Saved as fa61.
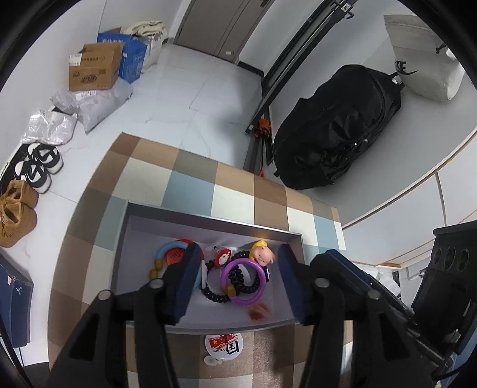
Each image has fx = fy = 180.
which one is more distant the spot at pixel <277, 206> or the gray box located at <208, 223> The spot at pixel <277, 206>.
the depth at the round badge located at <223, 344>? 14.8cm.
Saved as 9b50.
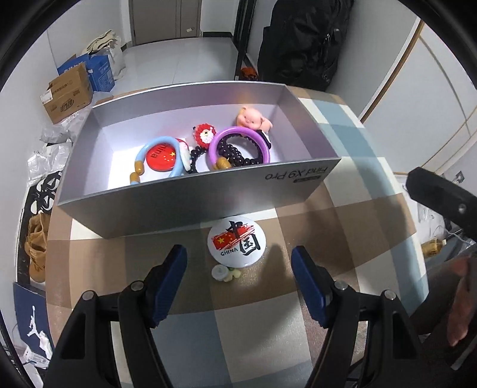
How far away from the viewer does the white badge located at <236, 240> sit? 12.9cm.
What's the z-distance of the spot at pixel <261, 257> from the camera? 13.4cm.
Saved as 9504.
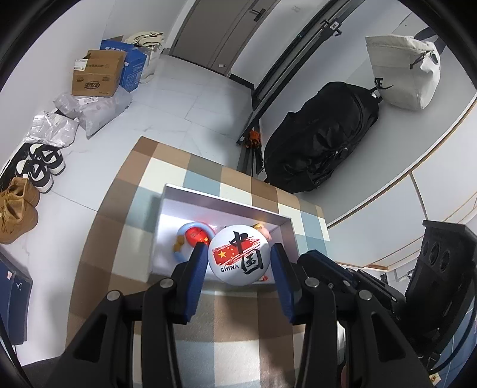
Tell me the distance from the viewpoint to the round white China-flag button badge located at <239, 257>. 11.4cm.
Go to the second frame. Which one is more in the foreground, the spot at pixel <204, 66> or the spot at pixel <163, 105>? The spot at pixel <163, 105>.
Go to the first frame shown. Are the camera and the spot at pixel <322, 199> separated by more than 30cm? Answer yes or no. Yes.
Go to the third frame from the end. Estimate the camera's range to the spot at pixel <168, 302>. 6.7cm.
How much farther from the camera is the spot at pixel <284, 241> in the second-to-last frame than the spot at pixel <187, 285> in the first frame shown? 5.6cm.
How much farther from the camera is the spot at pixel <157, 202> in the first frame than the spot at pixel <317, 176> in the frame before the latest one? 8.4cm.
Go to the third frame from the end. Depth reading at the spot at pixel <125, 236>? 16.5cm.
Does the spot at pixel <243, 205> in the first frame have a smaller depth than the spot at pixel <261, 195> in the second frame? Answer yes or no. No.
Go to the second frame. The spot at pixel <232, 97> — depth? 14.7cm.
